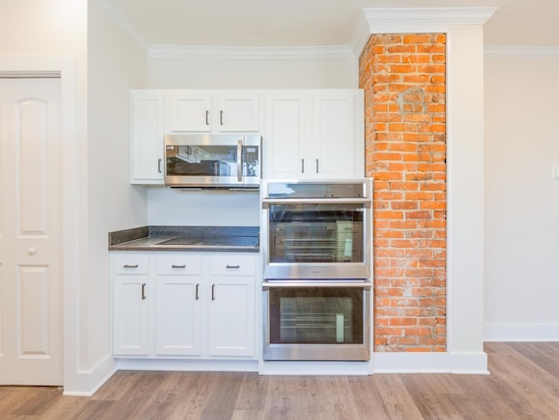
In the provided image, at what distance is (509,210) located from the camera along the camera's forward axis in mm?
3162

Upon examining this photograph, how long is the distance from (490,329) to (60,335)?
142 inches

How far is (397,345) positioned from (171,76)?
3127 mm

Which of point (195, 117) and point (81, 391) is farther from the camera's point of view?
point (195, 117)

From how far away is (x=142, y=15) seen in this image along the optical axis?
270 centimetres

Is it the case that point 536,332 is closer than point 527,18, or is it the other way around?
point 527,18

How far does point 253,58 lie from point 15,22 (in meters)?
1.82

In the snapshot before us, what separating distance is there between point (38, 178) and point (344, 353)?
99.0 inches

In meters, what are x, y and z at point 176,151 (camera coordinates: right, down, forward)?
(-0.85, -0.48, 2.82)

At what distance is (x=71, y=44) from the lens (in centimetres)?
231

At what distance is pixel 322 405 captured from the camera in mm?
2167

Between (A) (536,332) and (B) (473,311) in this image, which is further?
(A) (536,332)

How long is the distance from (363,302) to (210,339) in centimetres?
120

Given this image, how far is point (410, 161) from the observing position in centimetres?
256

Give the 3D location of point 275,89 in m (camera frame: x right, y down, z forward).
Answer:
(-0.04, -1.12, 3.15)

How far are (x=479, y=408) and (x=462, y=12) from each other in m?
2.76

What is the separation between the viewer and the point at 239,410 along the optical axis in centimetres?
213

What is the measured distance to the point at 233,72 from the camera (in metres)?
3.30

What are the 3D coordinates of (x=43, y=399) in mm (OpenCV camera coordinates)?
(-1554, 1251, 2277)

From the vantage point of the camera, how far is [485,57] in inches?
124

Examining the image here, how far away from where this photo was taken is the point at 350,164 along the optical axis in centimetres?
286
